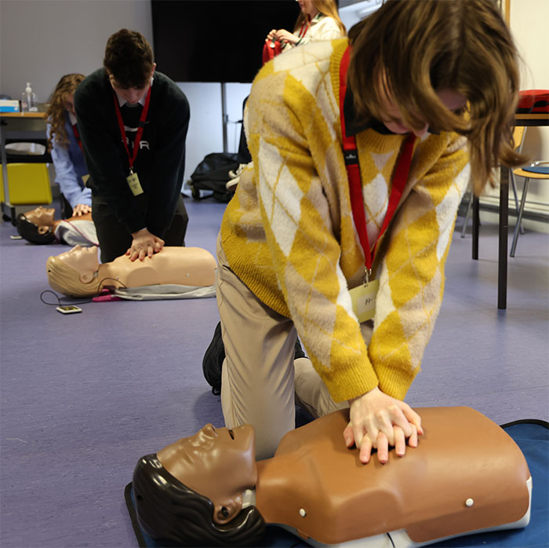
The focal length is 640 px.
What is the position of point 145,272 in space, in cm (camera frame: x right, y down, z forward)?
(-56, -1, 278)

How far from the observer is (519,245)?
3.76 meters

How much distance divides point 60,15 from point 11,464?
621 centimetres

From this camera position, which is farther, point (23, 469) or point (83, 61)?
point (83, 61)

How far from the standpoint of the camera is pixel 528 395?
1.70m

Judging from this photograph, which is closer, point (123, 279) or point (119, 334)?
point (119, 334)

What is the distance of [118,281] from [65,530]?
68.2 inches

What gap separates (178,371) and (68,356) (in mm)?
408

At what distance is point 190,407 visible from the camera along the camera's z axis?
5.55 feet

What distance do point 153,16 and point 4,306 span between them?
4.96 metres

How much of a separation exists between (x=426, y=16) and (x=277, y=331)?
735 mm

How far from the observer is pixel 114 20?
22.2ft

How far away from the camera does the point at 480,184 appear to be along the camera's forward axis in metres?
0.92

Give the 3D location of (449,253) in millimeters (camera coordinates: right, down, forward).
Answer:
(971, -111, 3570)

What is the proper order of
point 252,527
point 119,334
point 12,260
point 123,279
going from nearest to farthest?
point 252,527 < point 119,334 < point 123,279 < point 12,260

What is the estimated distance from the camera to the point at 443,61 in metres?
0.81

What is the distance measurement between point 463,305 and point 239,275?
1.50 m

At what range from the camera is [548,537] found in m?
1.07

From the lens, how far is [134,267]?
9.12ft

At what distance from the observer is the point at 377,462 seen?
3.34 feet

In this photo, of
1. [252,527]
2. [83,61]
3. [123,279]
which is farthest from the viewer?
[83,61]

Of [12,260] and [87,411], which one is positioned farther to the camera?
[12,260]

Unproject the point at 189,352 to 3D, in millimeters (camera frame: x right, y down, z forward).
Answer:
(-282, 261, 2133)
